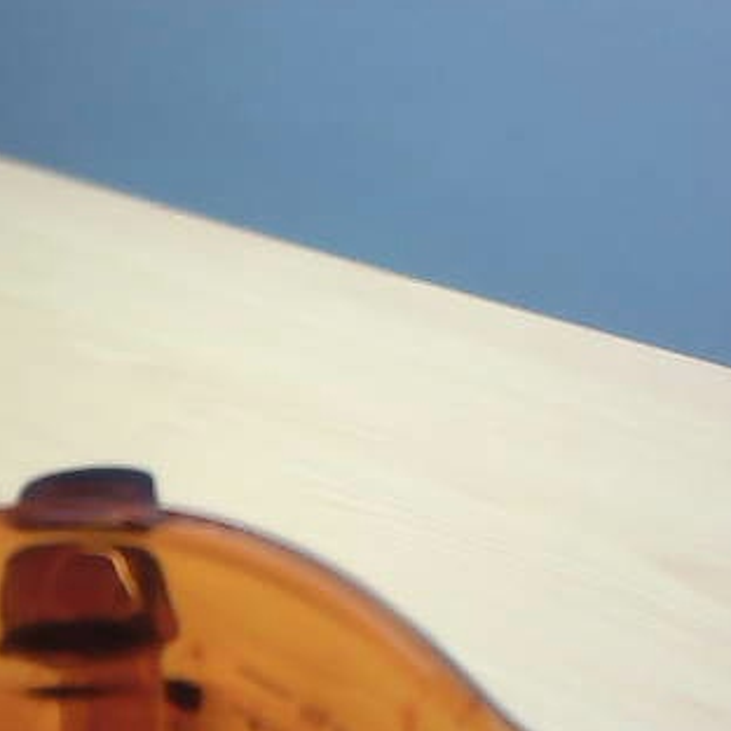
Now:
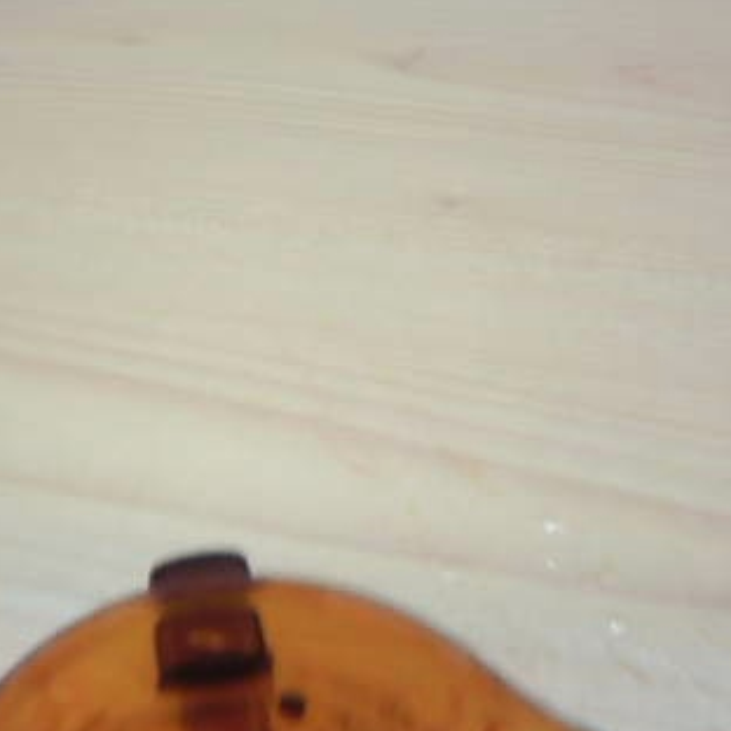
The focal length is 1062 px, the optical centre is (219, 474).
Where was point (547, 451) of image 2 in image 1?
out of view
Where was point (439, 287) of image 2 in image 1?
out of view
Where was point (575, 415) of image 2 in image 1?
out of view
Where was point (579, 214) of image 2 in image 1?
out of view
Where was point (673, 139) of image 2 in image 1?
out of view
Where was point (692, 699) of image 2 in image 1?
out of view
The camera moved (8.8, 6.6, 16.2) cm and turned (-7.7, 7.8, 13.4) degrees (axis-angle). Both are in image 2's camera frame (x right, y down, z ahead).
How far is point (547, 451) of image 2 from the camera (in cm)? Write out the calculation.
Same point in image 1: out of view, so can't triangulate
Depth ≈ 20.9 cm
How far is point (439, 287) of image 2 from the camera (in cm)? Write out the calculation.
Same point in image 1: out of view, so can't triangulate
Depth ≈ 24.9 cm
